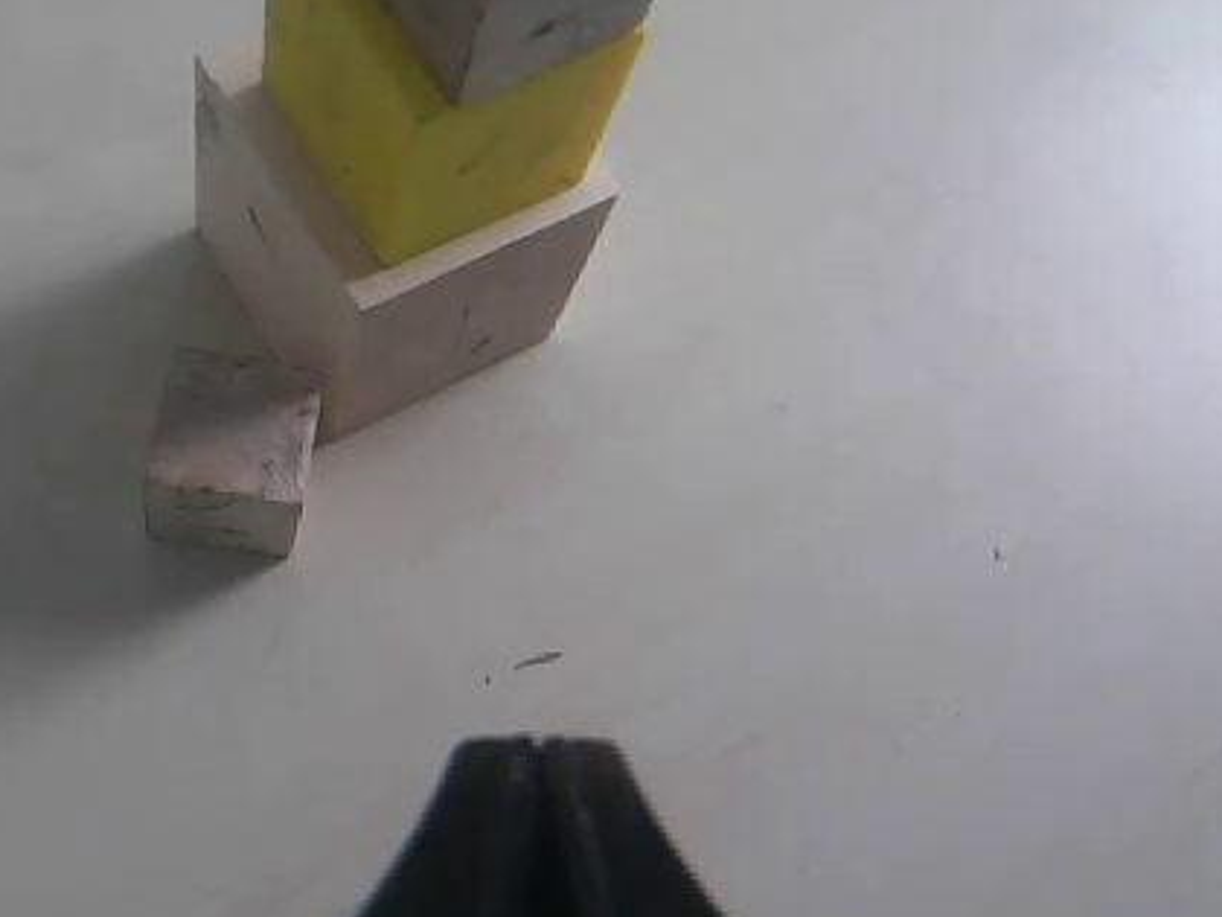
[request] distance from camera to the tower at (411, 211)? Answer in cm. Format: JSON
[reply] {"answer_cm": 32.6}
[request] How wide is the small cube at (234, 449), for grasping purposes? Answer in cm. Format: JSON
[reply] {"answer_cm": 3.9}
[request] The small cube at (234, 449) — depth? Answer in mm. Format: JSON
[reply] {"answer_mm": 359}
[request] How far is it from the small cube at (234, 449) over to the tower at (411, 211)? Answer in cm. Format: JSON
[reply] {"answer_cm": 7.9}
